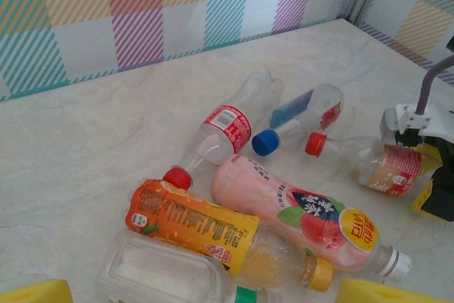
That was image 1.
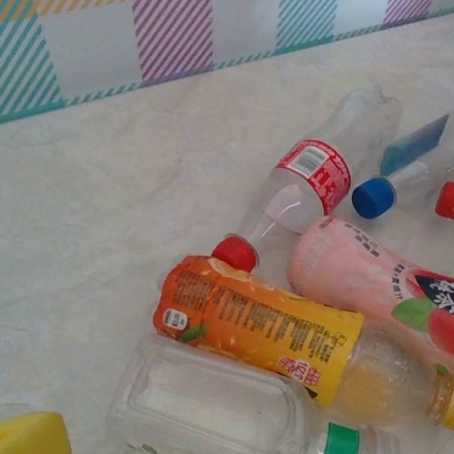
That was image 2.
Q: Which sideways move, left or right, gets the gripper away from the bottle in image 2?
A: left
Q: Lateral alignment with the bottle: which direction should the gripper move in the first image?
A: right
